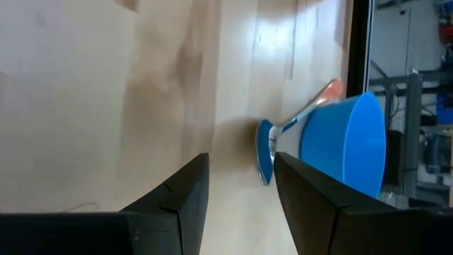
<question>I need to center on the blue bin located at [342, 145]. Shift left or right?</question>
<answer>right</answer>
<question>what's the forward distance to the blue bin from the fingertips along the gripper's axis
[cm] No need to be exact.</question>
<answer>7</answer>
